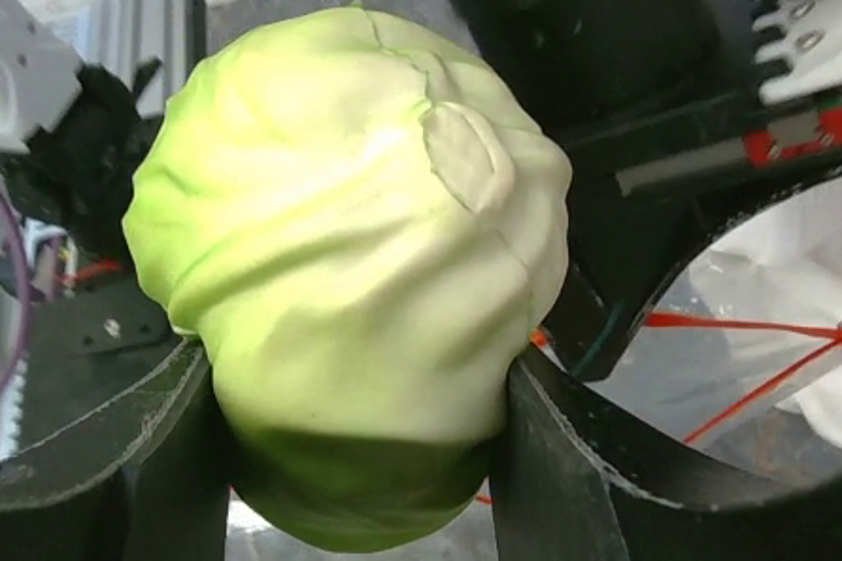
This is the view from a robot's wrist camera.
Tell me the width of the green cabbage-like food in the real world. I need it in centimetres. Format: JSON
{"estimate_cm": 6.5}
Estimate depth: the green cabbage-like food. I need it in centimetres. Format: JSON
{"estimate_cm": 9.8}
